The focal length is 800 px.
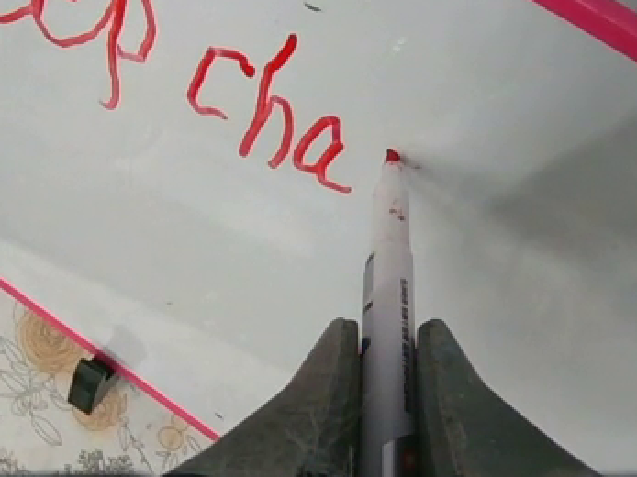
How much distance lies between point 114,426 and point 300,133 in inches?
10.08

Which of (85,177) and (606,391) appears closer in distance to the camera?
(606,391)

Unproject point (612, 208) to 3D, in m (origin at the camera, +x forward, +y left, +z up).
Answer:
(0.161, -0.062, 0.006)

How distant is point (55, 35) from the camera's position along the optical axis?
23.8 cm

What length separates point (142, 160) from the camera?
0.253 m

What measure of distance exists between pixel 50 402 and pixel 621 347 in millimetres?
314

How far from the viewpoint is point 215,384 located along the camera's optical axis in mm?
327

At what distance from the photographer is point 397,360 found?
0.419 ft

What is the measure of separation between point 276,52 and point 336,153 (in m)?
0.029

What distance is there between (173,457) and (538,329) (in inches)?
9.89

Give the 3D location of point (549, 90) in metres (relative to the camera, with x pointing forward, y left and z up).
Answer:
(0.150, -0.045, 0.029)

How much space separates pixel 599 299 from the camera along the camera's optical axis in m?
0.180

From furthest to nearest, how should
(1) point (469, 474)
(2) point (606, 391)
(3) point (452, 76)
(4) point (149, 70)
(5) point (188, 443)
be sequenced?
(5) point (188, 443)
(4) point (149, 70)
(2) point (606, 391)
(3) point (452, 76)
(1) point (469, 474)

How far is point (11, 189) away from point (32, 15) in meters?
0.099

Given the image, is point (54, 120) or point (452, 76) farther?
point (54, 120)

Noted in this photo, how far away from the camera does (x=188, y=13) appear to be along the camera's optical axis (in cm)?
19.9

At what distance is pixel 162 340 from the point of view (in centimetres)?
32.9

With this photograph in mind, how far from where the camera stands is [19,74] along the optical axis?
26.2cm

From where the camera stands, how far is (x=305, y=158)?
0.207 meters

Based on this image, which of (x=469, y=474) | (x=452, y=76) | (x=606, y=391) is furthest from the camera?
(x=606, y=391)

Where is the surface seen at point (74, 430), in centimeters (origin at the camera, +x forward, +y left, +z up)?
(41.1, 12.2, -9.6)

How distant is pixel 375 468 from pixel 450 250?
0.101 meters

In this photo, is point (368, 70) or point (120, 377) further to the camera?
point (120, 377)
